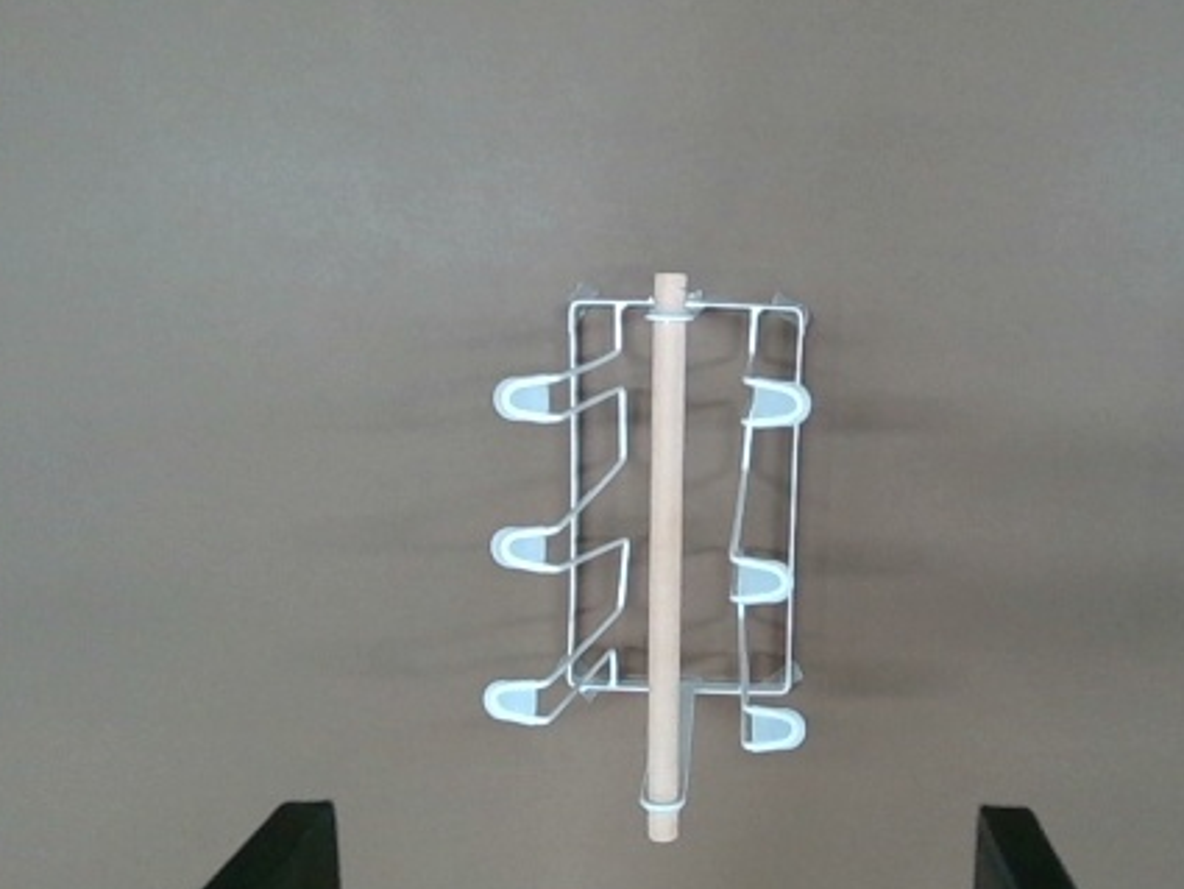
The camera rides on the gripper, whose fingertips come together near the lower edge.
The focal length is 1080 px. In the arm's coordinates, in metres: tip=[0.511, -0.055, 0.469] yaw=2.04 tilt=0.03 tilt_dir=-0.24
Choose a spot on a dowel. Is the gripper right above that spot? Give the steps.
Dowel: pixel (670, 313)
Spot straight below the gripper: (723, 481)
Offset right in the image ~ -0.017 m
Offset up in the image ~ 0.093 m
Image right, in the arm's axes = (cos(yaw), sin(yaw)) = (cos(2.04), sin(2.04)) = (-0.452, 0.892)
Image up, in the arm's axes = (-sin(yaw), cos(yaw)) = (-0.892, -0.452)
Move = offset right * image right + offset up * image up = -0.017 * (-0.452, 0.892) + 0.093 * (-0.892, -0.452) = (-0.075, -0.057) m
New position = tip + move = (0.511, -0.055) + (-0.075, -0.057) = (0.436, -0.112) m
Distance to move = sqrt((-0.075)**2 + (-0.057)**2) = 0.094 m
Lined up (within 0.02 m)? 0.094 >= 0.02, so no
